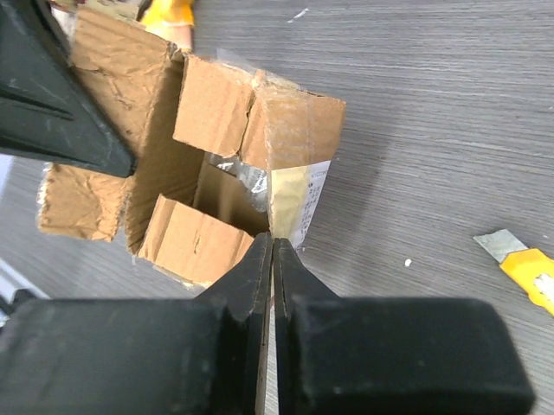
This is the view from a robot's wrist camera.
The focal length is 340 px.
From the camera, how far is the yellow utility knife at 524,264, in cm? 20.0 cm
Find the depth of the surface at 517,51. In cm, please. 22.6 cm
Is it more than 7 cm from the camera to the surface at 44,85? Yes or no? yes
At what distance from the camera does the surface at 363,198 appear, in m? 0.258 m
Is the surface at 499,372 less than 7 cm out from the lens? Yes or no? yes
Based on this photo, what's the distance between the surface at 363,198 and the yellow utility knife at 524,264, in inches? 4.3 in
